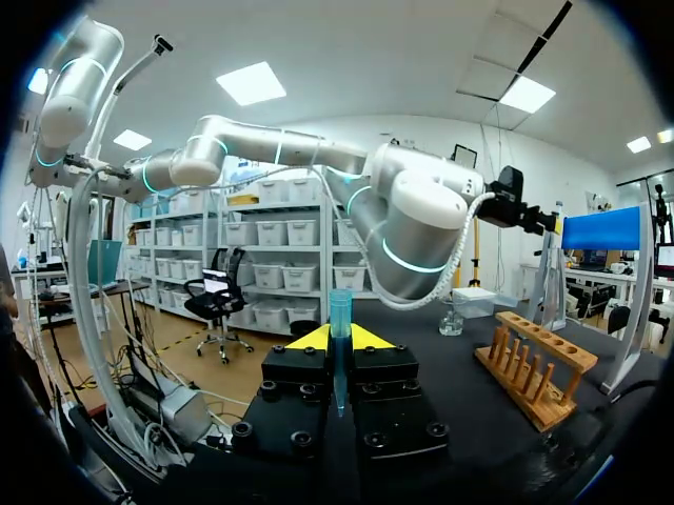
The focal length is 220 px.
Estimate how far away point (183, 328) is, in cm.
196.8
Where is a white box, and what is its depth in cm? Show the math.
Location: (302, 230)
Opposite edges: (288, 233), (318, 233)
Size in pixels = 318 - 288 = 30 px
Real size ~ 29.0 cm
Distance = focal length * real size / size in pixels = 220 * 29.0 / 30 = 212.7 cm
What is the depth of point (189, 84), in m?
1.469
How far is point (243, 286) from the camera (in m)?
2.097
